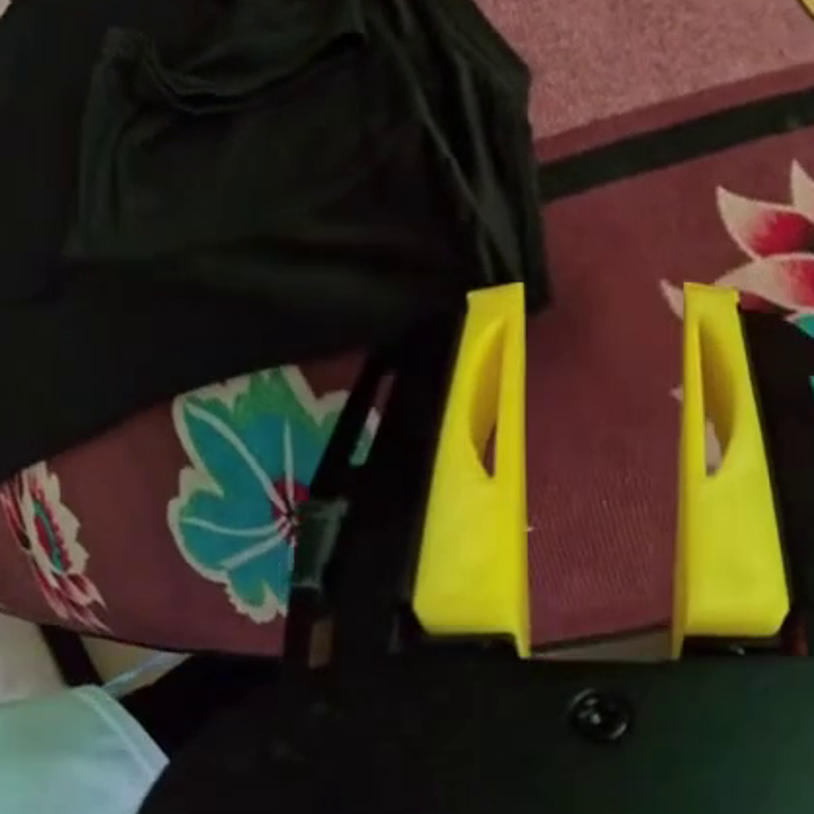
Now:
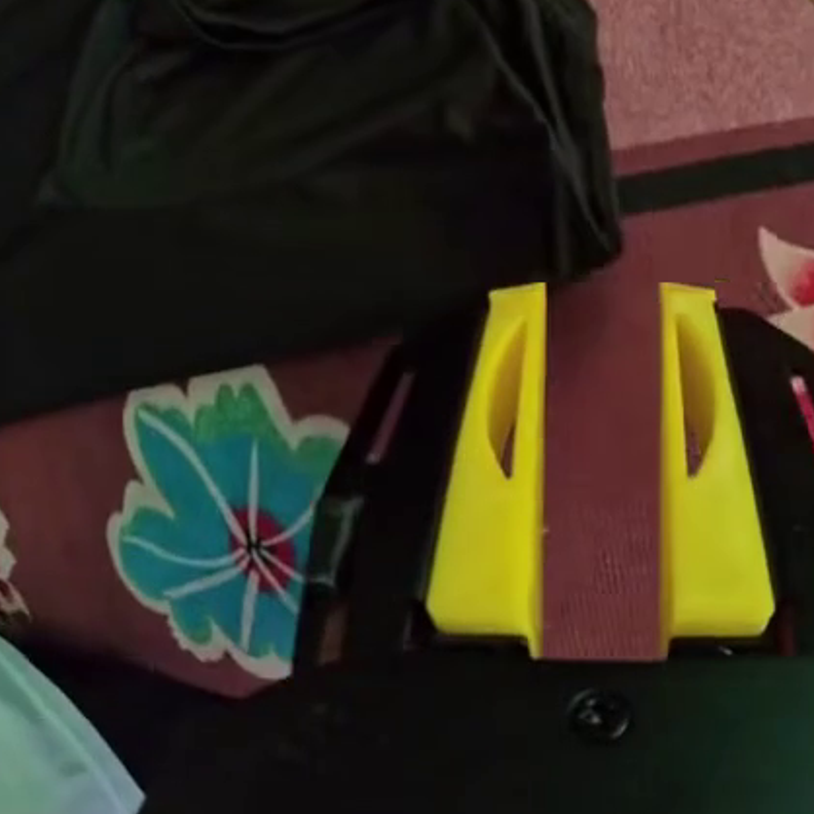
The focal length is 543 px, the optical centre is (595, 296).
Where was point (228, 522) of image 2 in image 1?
[270, 494]
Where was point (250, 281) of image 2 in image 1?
[270, 278]
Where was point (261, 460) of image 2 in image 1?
[294, 436]
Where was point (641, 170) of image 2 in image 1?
[599, 144]
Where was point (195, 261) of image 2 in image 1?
[221, 266]
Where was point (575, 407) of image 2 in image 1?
[559, 366]
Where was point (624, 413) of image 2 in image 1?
[603, 368]
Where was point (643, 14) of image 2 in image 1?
out of view
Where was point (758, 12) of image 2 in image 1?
out of view
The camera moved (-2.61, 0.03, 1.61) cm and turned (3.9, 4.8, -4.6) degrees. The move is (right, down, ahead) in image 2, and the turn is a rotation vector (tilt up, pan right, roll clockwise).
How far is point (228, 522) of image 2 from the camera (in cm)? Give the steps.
Same point in image 1: (270, 494)
Lens distortion: too large to triangulate
Depth ≈ 18.2 cm
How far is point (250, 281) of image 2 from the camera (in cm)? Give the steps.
Same point in image 1: (270, 278)
Lens distortion: too large to triangulate
Depth ≈ 18.6 cm
